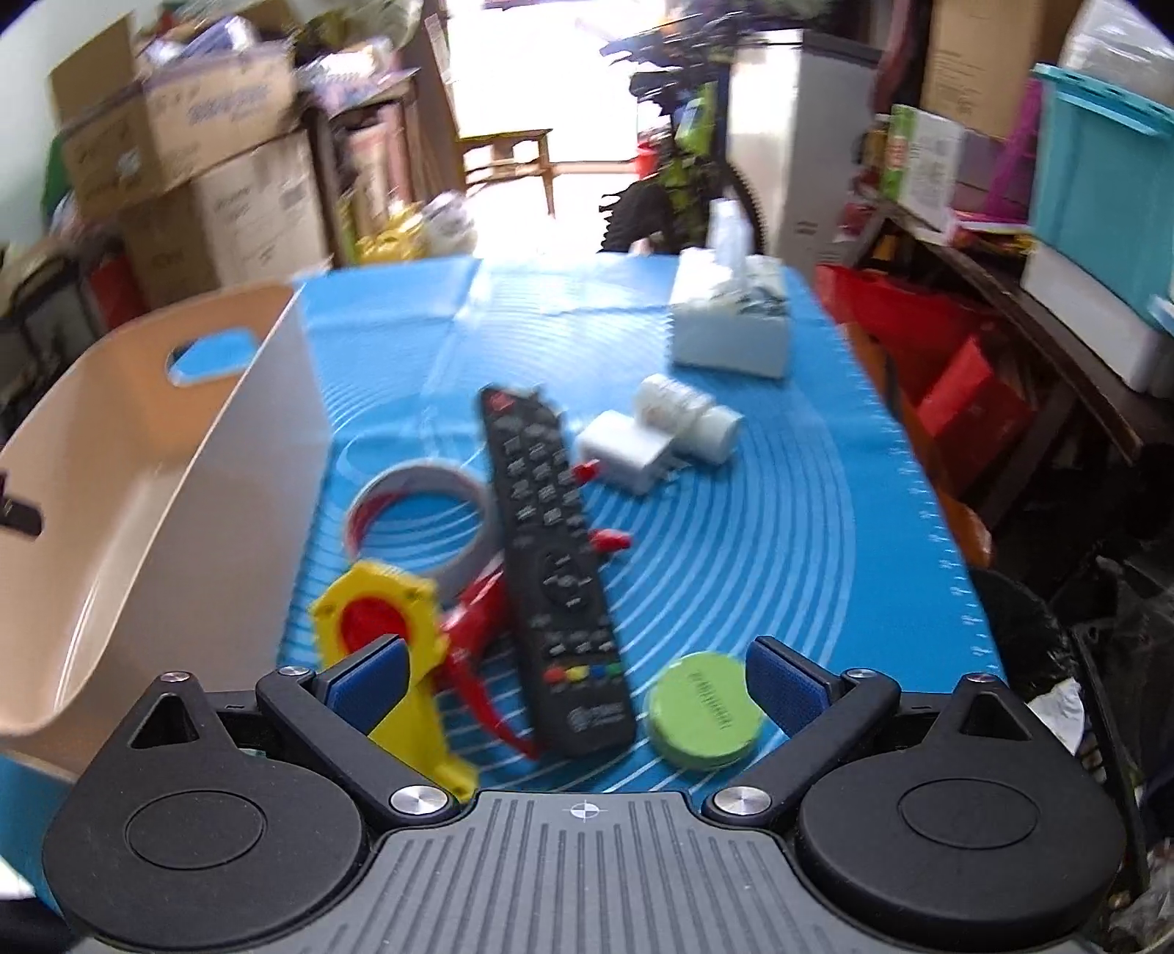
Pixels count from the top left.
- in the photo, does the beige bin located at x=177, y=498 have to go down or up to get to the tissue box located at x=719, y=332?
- Up
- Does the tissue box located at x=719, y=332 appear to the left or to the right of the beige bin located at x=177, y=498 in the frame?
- Right
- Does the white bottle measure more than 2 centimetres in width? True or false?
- True
